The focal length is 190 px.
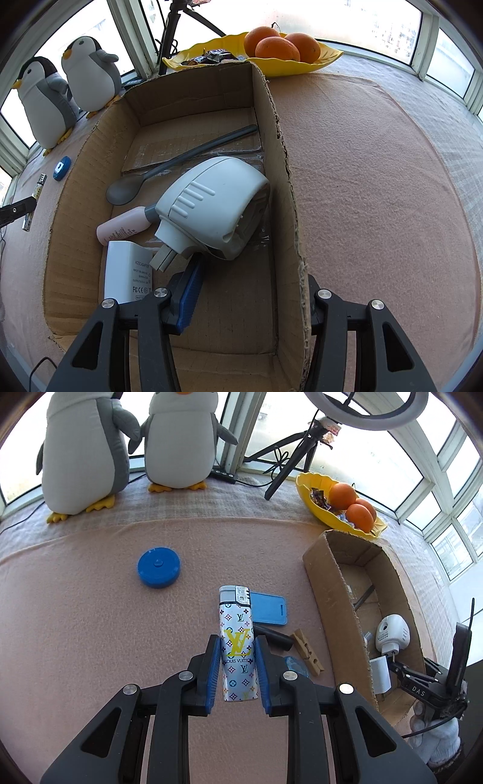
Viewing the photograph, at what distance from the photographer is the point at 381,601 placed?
0.859 feet

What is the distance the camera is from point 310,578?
0.243m

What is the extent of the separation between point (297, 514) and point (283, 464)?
11.3cm

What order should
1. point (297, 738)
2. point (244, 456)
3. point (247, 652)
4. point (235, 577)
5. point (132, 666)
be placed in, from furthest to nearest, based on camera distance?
point (244, 456)
point (235, 577)
point (132, 666)
point (247, 652)
point (297, 738)

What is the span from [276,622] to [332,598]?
7.1 centimetres

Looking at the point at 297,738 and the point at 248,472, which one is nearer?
the point at 297,738

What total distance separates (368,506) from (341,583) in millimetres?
339

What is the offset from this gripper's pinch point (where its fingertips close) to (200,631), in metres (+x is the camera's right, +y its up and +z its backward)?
(-0.037, -0.004, -0.051)

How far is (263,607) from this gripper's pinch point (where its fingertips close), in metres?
0.084

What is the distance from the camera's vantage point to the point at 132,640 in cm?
15.8

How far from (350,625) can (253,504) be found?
0.254 meters

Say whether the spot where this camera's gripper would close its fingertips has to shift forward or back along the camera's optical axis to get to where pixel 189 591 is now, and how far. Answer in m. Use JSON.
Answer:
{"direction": "forward", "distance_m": 0.068}

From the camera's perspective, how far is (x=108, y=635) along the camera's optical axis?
15.2 centimetres

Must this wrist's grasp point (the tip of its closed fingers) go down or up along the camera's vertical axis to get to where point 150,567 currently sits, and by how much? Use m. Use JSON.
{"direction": "up", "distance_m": 0.062}

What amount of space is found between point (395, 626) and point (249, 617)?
8.99 inches

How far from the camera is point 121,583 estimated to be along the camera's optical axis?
0.181 meters

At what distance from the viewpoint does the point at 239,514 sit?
0.926 ft

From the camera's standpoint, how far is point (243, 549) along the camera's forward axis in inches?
9.64

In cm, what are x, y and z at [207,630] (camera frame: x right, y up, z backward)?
(-3.1, -3.8, -18.3)

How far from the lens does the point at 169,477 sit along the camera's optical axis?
0.249 metres

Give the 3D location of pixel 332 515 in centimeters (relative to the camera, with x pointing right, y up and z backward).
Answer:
(16.1, 13.2, -26.9)

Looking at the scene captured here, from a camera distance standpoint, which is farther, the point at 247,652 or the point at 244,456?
the point at 244,456

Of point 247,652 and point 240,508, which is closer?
point 247,652

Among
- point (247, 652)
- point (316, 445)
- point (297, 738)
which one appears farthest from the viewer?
point (316, 445)

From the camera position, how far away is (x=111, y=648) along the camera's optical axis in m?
0.148

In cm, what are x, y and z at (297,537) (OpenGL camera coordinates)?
(9.9, 9.0, -28.7)

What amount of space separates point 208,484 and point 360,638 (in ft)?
1.128
